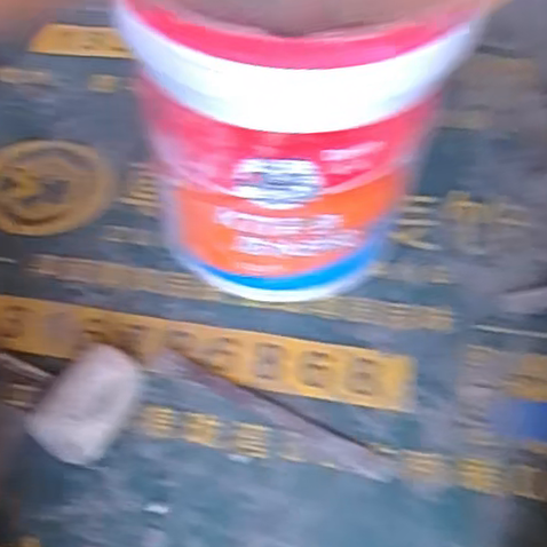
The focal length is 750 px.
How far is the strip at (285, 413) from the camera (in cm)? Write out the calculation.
Edges: (159, 356), (392, 475)
Physical size ≈ 25.6 cm
Size in pixels = √((392 − 159)² + (475 − 356)²) = 262 px
Depth = focal length × physical size ÷ size in pixels = 750 × 25.6 ÷ 262 = 73.3 cm
